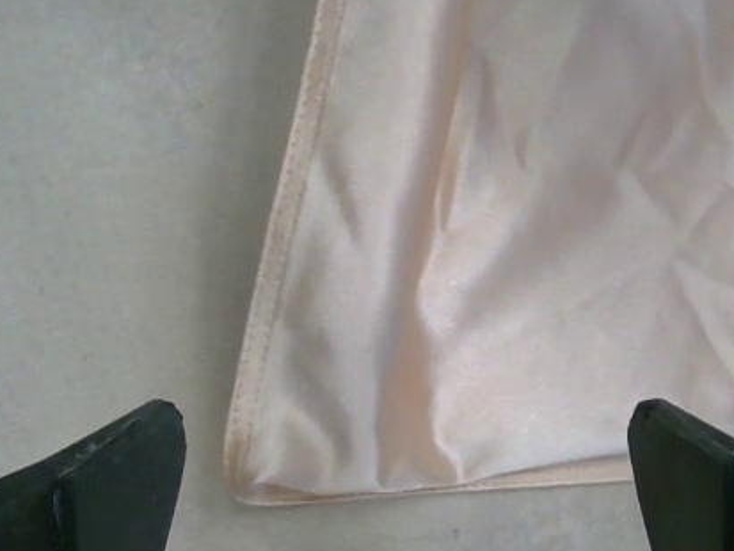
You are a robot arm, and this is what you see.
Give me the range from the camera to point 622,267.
About 258 mm
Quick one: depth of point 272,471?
About 230 mm
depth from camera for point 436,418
About 242 mm
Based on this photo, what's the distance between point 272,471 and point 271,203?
About 80 mm
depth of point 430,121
About 236 mm
